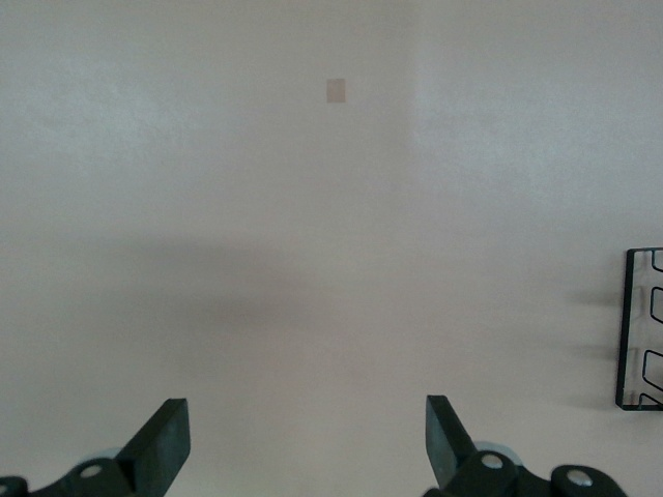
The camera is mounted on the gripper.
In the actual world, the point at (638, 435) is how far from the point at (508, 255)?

Straight line: 12.8 inches.

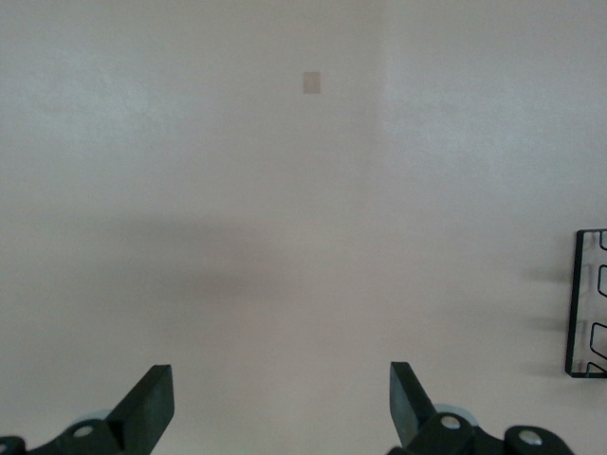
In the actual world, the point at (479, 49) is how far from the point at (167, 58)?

Straight line: 17.1 inches.

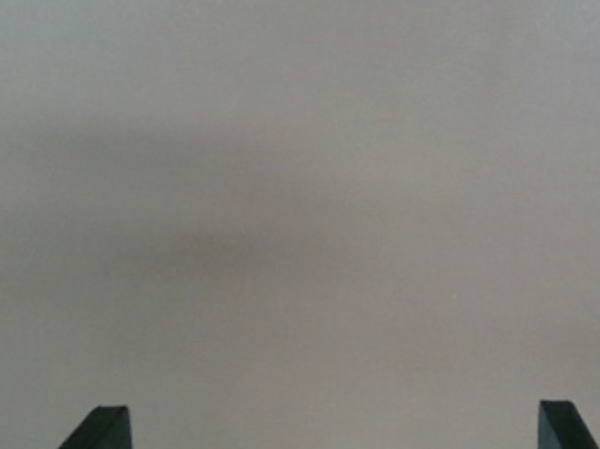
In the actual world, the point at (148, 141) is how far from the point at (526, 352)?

Straight line: 13.9 inches.

